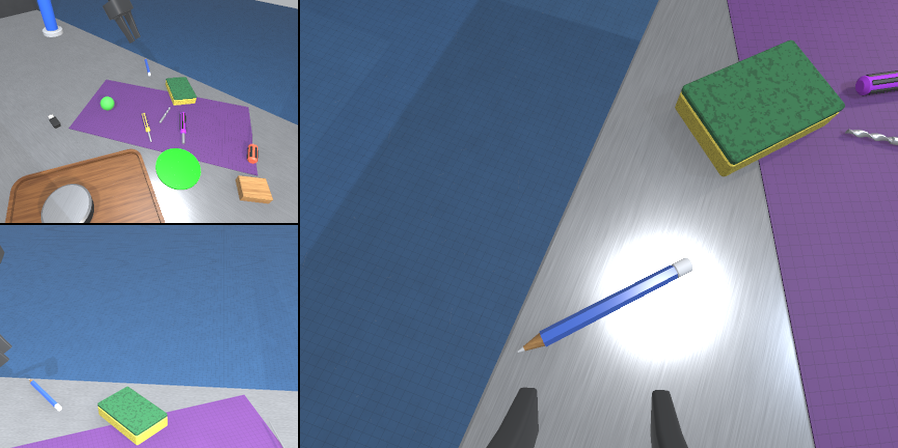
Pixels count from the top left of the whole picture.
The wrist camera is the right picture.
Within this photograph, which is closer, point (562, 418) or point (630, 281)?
point (562, 418)

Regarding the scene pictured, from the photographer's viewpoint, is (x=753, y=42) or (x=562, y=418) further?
(x=753, y=42)

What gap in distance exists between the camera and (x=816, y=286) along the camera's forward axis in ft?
0.903

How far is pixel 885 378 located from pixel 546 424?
22.2 cm

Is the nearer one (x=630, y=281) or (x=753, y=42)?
(x=630, y=281)

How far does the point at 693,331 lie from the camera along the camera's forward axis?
0.263 m

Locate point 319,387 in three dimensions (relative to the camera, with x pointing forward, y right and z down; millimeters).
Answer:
(849, -562, 329)

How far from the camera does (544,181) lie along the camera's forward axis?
1015 mm

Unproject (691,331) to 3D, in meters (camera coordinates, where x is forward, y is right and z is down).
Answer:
(0.263, 0.062, 0.071)

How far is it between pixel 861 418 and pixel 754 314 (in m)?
0.090

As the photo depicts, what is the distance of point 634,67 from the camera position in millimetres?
326

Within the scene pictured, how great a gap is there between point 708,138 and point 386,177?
924 millimetres

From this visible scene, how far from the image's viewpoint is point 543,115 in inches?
42.26

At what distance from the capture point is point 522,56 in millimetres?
1129

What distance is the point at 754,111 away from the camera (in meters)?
0.286

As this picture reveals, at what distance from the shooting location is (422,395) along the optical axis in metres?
0.853

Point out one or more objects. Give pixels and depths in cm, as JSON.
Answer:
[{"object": "sponge", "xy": [757, 106], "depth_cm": 28.7}, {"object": "pencil", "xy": [608, 305], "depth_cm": 25.6}]

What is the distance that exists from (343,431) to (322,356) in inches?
6.20
